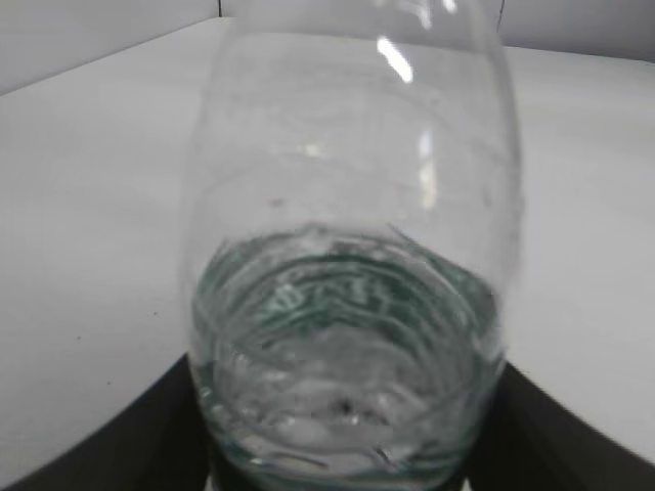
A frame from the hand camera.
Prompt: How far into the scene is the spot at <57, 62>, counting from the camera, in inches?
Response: 19.6 inches

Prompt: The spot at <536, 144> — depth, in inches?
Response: 15.0 inches

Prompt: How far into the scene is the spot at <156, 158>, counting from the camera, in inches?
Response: 13.6 inches

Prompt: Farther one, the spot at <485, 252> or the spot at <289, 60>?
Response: the spot at <289, 60>

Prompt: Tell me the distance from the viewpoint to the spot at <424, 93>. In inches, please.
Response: 17.8 inches

